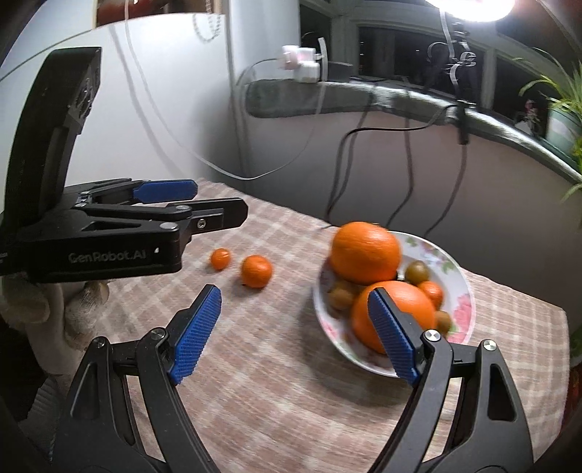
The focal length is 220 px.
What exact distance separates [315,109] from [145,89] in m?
0.33

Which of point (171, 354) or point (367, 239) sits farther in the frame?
point (367, 239)

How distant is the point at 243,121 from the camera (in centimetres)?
49.0

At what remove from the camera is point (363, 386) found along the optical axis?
0.514 feet

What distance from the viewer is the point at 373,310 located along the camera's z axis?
10.6 cm

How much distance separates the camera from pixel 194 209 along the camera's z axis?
0.11 m

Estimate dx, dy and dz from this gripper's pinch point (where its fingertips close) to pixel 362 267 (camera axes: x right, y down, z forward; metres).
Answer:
(0.058, -0.004, 0.054)

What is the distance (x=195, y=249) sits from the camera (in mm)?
298

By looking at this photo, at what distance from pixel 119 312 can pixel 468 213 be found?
1.856 ft

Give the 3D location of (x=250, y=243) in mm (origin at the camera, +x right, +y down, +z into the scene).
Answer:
(-59, 18, 304)

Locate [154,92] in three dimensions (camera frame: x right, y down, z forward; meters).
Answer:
(-0.258, -0.256, 0.298)

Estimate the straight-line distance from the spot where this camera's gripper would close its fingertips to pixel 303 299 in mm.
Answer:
113

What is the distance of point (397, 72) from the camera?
32.89 inches

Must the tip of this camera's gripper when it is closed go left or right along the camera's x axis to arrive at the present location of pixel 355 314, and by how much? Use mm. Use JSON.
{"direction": "right", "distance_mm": 51}

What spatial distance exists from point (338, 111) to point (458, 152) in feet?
0.73

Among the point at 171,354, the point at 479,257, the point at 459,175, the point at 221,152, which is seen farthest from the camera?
the point at 221,152

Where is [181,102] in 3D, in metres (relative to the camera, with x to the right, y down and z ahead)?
(-0.226, -0.259, 0.359)

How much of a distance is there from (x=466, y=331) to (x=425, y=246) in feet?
0.40

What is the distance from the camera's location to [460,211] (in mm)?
323

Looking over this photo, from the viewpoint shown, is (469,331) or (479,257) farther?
(479,257)

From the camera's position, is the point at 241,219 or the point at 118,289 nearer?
the point at 241,219

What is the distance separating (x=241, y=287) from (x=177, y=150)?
0.33 meters

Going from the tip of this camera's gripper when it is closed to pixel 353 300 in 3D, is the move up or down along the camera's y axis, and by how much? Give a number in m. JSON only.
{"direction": "down", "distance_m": 0.025}

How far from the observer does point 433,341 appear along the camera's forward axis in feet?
0.22

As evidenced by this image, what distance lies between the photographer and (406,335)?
0.244 feet

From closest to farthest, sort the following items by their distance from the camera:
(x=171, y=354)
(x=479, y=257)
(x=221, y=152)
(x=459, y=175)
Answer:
(x=171, y=354), (x=459, y=175), (x=479, y=257), (x=221, y=152)

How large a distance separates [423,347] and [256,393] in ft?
0.51
